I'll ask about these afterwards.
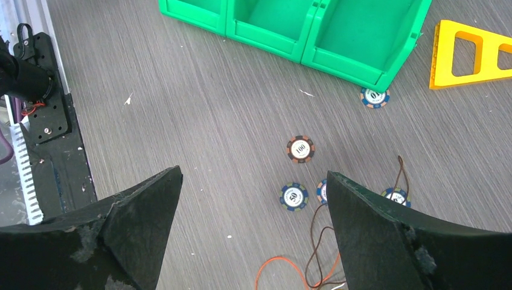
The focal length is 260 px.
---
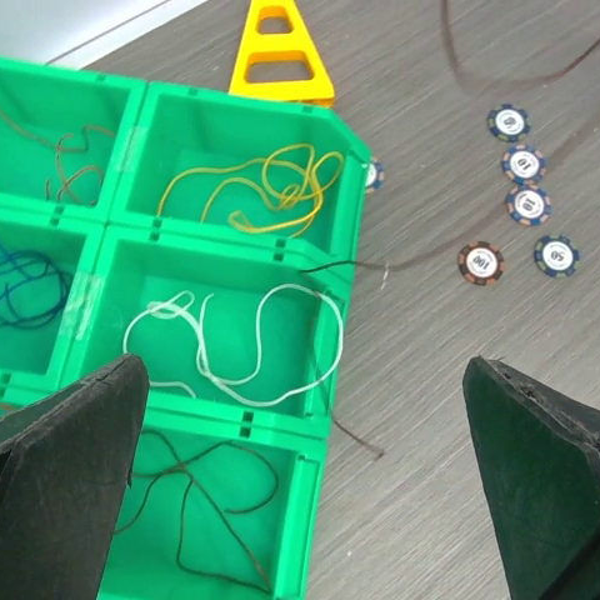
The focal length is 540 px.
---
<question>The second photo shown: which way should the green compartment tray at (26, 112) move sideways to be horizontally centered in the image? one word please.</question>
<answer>right</answer>
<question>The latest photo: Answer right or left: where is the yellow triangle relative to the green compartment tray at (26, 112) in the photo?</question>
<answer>right</answer>
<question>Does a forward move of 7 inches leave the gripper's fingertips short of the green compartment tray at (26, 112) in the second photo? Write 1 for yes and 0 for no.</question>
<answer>1</answer>
